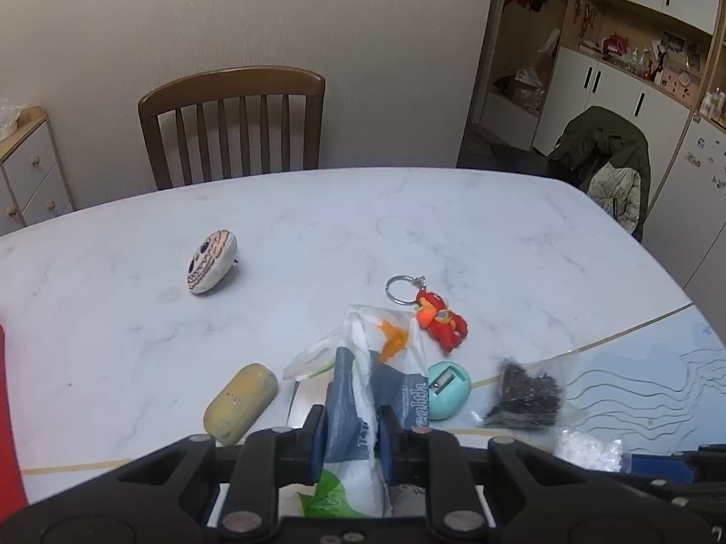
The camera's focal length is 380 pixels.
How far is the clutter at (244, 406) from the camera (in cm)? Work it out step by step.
Real span ≈ 2.7 cm
Endpoints: (223, 388), (258, 418)
Apparent span = sqrt((258 - 223)^2 + (418 - 388)^2) = 46 px
Depth = focal length * real span / apparent span = 380 * 2.7 / 46 = 22.3 cm
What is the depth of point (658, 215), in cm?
144.8
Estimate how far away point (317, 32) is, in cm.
77.9
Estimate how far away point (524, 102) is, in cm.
216.7
